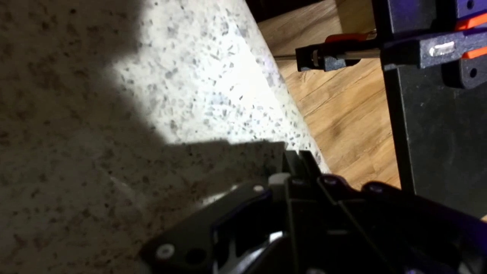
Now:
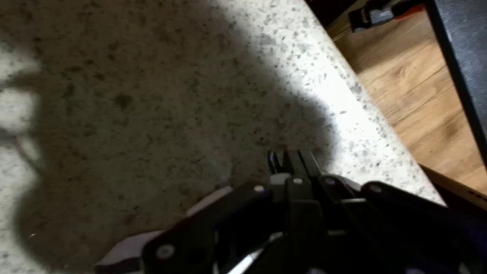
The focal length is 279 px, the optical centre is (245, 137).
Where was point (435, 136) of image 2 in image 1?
[324, 136]
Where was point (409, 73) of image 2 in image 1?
[309, 78]
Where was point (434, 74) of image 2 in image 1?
[328, 81]
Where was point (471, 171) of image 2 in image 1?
[348, 166]
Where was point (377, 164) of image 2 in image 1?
hidden
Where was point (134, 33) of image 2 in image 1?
out of view
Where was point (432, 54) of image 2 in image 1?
hidden
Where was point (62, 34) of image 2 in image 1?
out of view
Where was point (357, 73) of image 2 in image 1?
hidden
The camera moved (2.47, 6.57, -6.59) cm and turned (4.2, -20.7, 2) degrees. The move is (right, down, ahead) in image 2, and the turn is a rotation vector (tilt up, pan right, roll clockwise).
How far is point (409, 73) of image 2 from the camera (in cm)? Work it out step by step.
In image 1: (309, 78)
Lens distortion: small
Corrected for the turn = (309, 78) rotated by (-4.2, 20.7, -2) degrees = (426, 87)
Parallax in x = 426 - 409 = 17 px
Pixels from centre = 426 - 245 = 181 px
Depth = (focal length * move right - pixels from centre * move ahead) / parallax = (279 * 2.47 - 181 * (-6.59)) / 17 = (689.13 - (-1192.79)) / 17 = 1881.92 / 17 = 110.7 cm
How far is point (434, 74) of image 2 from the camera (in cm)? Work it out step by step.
In image 1: (328, 81)
Lens distortion: small
Corrected for the turn = (328, 81) rotated by (-4.2, 20.7, -2) degrees = (453, 88)
Parallax in x = 453 - 434 = 19 px
Pixels from centre = 453 - 245 = 208 px
Depth = (focal length * move right - pixels from centre * move ahead) / parallax = (279 * 2.47 - 208 * (-6.59)) / 19 = (689.13 - (-1370.72)) / 19 = 2059.85 / 19 = 108.4 cm
